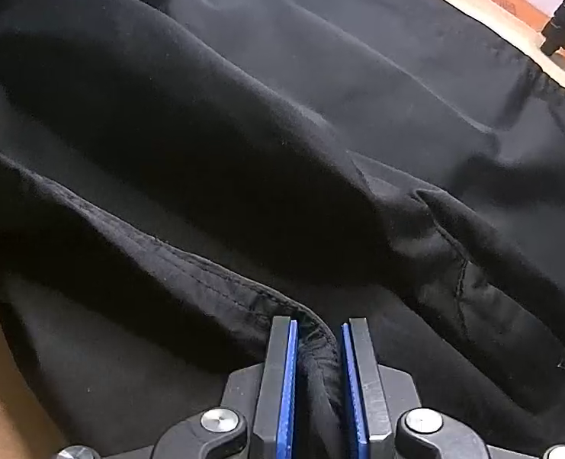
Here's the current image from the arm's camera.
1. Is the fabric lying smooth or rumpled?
Rumpled
2. Between the spot at pixel (90, 191) and the spot at pixel (97, 412), which is at greater depth?
the spot at pixel (90, 191)
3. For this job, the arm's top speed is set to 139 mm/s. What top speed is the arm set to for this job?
139 mm/s
4. How far does the camera sit from the spot at (231, 106) (inches)?
6.2 inches
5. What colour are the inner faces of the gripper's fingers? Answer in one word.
Blue
6. Estimate how far from the lens the spot at pixel (264, 172) is. In inches, please.
6.3 inches
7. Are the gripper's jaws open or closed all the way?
Slightly open
